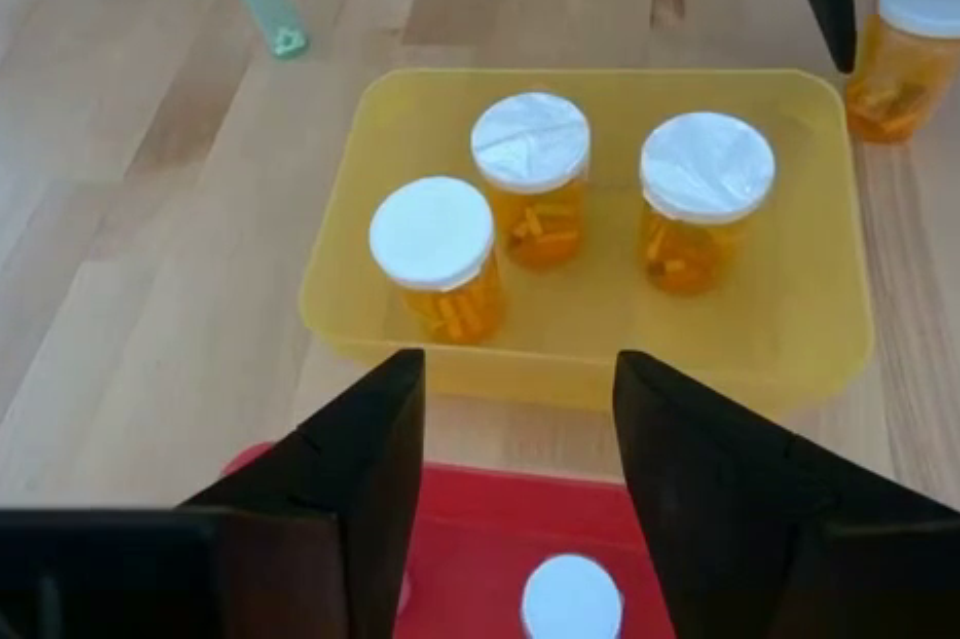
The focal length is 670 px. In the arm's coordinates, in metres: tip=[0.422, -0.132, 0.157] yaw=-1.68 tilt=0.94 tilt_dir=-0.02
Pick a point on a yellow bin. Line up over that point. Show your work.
Yellow bin: at (769, 337)
Where the gripper would land: (541, 571)
Error right in the image ≈ 0.098 m
Error up in the image ≈ 0.084 m
Image right, in the arm's axes = (cos(yaw), sin(yaw)) = (cos(-1.68), sin(-1.68)) = (-0.109, -0.994)
Image up, in the arm's axes = (-sin(yaw), cos(yaw)) = (0.994, -0.109)
Move = error right · image right + error up · image up = 0.098 · (-0.109, -0.994) + 0.084 · (0.994, -0.109) = (0.073, -0.107) m
New position = tip + move = (0.422, -0.132) + (0.073, -0.107) = (0.495, -0.239) m
Distance to move = √(0.073² + (-0.107)²) = 0.130 m
Lined up before moving (within 0.02 m)? 0.130 ≥ 0.02, so no
